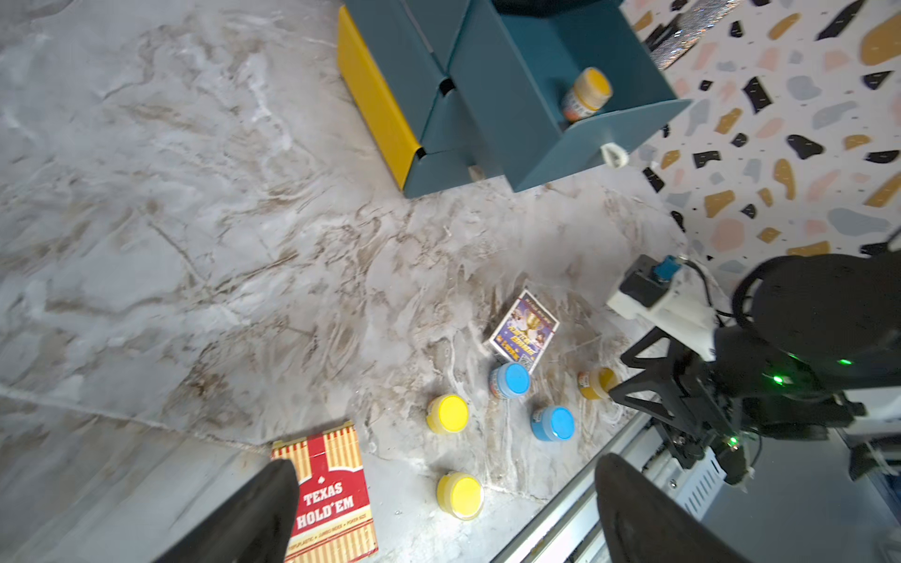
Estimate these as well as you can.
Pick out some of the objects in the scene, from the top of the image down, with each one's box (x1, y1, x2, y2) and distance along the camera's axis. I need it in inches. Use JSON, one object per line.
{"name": "blue drawer cabinet", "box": [346, 0, 690, 198], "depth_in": 9.6}
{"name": "yellow-lidded jar", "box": [561, 67, 612, 122], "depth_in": 11.2}
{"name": "blue-lidded jar", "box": [489, 362, 530, 398], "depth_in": 12.9}
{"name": "yellow-lidded jar", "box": [578, 368, 619, 400], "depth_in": 14.9}
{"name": "yellow-lidded jar", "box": [427, 394, 469, 434], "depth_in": 11.4}
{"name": "blue-lidded jar", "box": [531, 405, 575, 441], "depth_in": 12.9}
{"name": "yellow-lidded jar", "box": [437, 472, 483, 520], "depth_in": 10.7}

